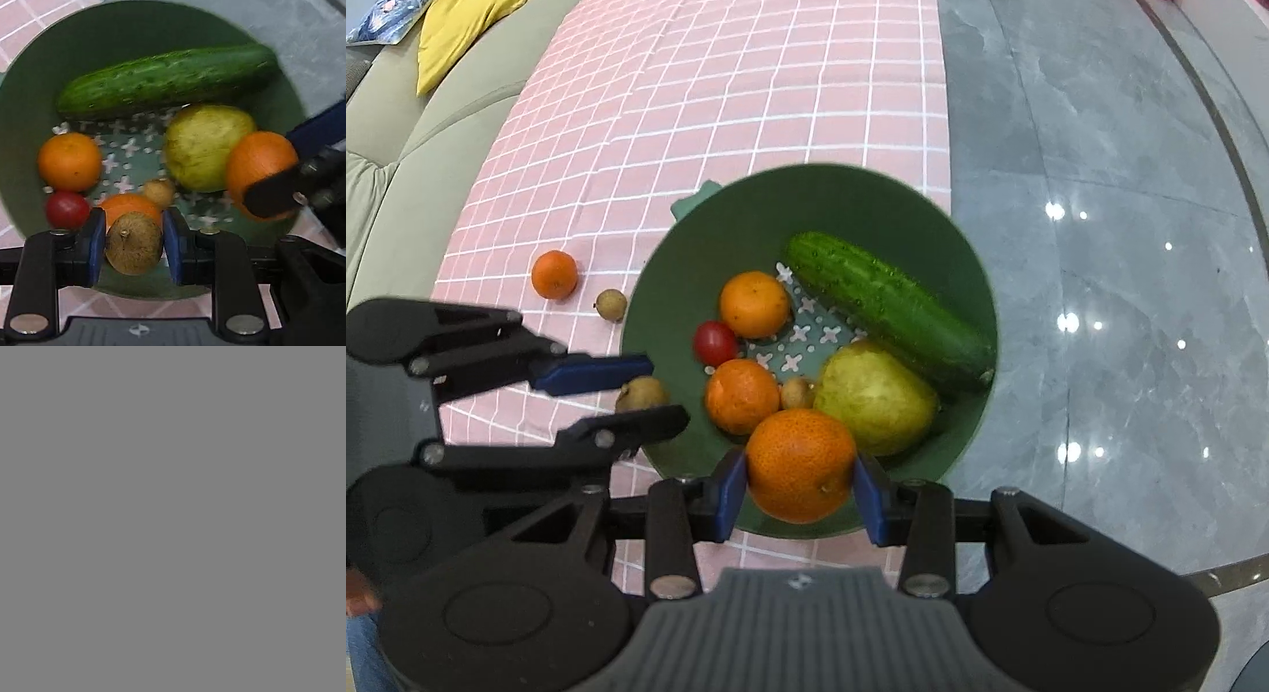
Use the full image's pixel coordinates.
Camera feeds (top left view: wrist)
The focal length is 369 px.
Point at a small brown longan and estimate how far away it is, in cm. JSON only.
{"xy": [159, 191], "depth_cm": 22.4}
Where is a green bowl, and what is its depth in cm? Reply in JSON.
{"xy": [37, 76], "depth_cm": 22.1}
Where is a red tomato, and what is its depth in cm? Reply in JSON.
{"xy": [67, 209], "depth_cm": 20.8}
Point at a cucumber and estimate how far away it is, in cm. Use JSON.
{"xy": [165, 81], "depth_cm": 21.0}
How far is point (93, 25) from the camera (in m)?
0.231
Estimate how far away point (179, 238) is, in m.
0.110
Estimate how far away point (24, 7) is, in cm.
30.9
